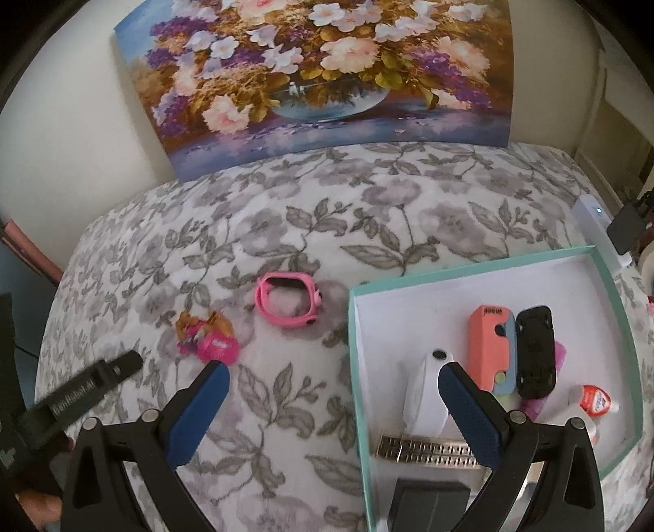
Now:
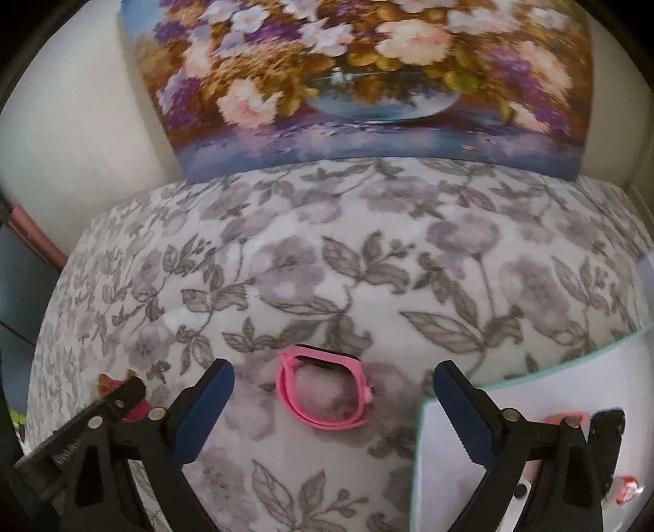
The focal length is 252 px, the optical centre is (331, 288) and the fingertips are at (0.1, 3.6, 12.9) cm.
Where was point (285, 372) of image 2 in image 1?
[260, 289]
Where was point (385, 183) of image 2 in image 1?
[334, 165]
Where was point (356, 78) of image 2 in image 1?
[307, 89]
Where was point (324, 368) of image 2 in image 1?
[288, 287]
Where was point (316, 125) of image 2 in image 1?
[279, 127]
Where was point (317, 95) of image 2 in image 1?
[279, 104]
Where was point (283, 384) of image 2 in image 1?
[259, 297]
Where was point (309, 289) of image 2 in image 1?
[277, 240]
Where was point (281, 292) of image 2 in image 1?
[257, 244]
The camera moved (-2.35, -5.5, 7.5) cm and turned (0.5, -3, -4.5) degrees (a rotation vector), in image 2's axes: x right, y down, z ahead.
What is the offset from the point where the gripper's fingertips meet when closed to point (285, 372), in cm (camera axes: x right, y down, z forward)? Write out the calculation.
Same point in image 1: (260, 289)
Lens distortion: small
With the camera's turn undone = (260, 289) rotated by (-0.5, 3, 4.5) degrees = (274, 286)
Disparity in y = 286 − 372 = -86 px
Pixels from centre = 286 − 288 = -2 px
Depth = (focal length × move down − pixels from centre × move ahead) ÷ disparity = (252 × (-5.5) − (-2) × 7.5) ÷ (-86) = (-1386 − (-15)) ÷ (-86) = -1371 ÷ (-86) = 15.9 cm
Right of the camera ≈ -3.1 cm
Down from the camera ≈ 5.6 cm
Offset = (right, down, depth) − fingertips = (-3.1, 5.6, 15.9) − (0.1, 3.6, 12.9) = (-3.2, 2.0, 3.0) cm
Is that point where the fingertips would close? no
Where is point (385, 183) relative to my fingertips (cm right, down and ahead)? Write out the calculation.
Same point in image 1: (334, 165)
Lens distortion: too large to triangulate
Depth ≈ 24.1 cm
Right of the camera ≈ 5.6 cm
Down from the camera ≈ -10.8 cm
Offset = (right, down, depth) − fingertips = (5.6, -10.8, 24.1) − (0.1, 3.6, 12.9) = (5.5, -14.4, 11.2) cm
Is that point where the fingertips would close? no
